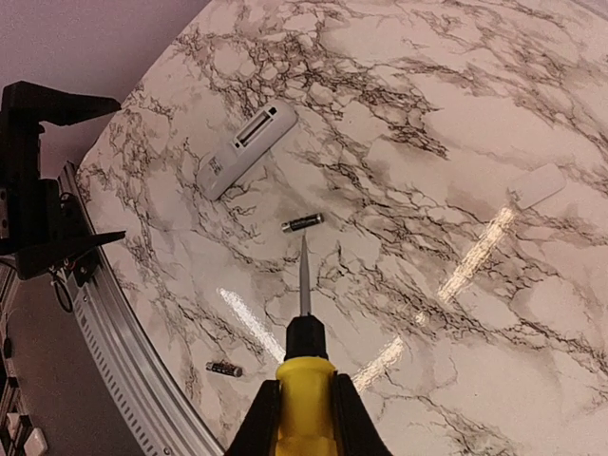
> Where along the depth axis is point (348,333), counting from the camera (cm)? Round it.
28 centimeters.
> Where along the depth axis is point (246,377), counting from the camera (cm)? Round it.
31 centimeters.
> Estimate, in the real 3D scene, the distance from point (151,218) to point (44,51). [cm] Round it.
41 centimeters.
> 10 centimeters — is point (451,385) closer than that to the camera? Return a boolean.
False
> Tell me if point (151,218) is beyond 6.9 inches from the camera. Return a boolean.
True
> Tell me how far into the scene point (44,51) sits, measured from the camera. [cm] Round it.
42 centimeters.
